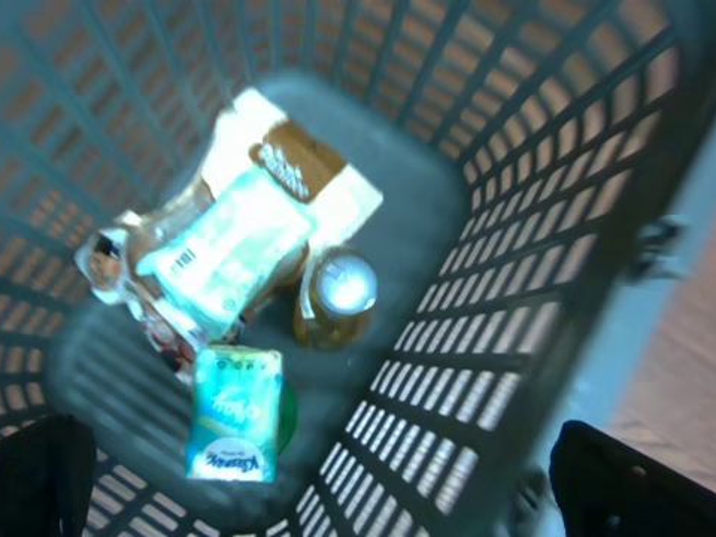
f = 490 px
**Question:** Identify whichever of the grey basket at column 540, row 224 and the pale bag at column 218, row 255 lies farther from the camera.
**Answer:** the pale bag

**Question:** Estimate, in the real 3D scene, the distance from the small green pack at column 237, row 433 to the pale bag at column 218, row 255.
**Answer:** 13.5 cm

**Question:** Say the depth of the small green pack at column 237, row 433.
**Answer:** 27.1 cm

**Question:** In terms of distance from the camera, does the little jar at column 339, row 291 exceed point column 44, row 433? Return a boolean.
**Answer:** true

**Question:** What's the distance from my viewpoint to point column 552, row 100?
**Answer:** 31.9 cm

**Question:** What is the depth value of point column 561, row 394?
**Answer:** 17.2 cm

